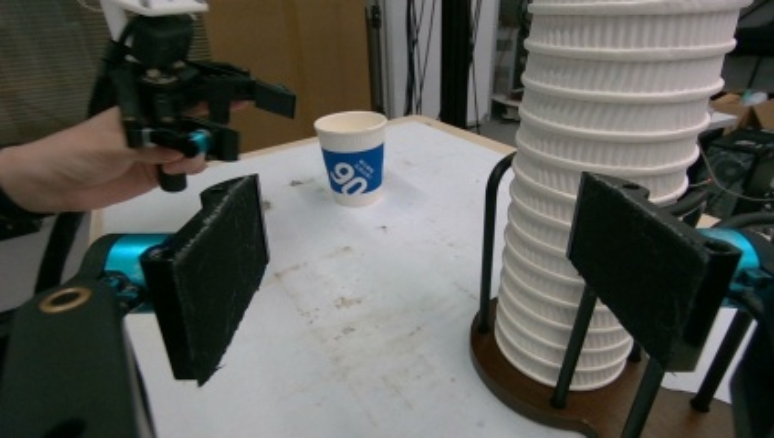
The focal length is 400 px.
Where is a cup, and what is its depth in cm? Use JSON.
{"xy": [362, 188], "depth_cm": 44.3}
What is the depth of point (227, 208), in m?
0.086
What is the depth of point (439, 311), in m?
0.300
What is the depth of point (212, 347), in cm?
7.7
